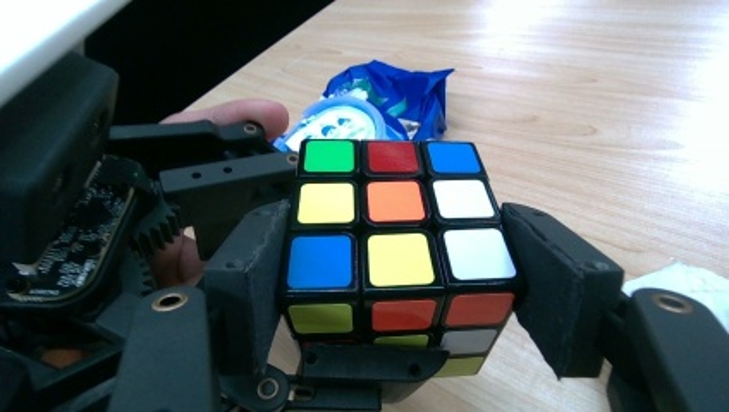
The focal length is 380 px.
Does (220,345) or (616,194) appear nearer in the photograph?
(220,345)

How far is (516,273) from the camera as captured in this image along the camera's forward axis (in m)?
0.08

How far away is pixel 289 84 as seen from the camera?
43.2cm

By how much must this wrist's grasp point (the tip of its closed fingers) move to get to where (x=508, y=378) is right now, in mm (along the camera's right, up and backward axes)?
(61, -77, -66)

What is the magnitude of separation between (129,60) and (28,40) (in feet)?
3.22

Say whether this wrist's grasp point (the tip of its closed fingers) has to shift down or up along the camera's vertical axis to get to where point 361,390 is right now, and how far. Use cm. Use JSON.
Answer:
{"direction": "down", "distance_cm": 3.7}

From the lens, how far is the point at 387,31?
46.2 centimetres

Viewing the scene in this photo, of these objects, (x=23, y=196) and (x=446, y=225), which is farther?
(x=446, y=225)

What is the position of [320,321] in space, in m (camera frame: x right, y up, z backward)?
(-0.009, -0.025, -0.081)

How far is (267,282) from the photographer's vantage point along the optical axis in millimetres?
72

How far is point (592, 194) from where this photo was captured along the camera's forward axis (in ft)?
0.77

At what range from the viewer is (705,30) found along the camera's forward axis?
315mm

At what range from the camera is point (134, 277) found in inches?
4.06

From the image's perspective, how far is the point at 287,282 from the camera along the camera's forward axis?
0.08 m

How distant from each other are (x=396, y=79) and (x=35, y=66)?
0.29m

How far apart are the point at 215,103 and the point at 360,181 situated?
40.8 centimetres

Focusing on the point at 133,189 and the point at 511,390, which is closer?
the point at 133,189

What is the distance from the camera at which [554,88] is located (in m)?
0.31

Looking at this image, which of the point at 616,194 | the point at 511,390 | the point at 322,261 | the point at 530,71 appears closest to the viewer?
the point at 322,261

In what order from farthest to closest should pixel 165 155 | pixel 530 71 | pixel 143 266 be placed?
pixel 530 71 → pixel 165 155 → pixel 143 266

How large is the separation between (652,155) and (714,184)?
36mm

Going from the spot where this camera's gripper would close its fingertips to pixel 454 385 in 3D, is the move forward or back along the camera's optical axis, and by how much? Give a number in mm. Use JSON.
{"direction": "forward", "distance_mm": 70}

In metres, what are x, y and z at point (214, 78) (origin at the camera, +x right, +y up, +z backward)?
(-0.418, 0.358, -1.042)

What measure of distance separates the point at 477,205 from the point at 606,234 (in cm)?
16.7

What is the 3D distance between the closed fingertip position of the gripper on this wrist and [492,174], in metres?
0.18

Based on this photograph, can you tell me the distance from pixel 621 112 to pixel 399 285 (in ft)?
0.93

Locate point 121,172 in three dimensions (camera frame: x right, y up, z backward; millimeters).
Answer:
(-71, 10, -109)
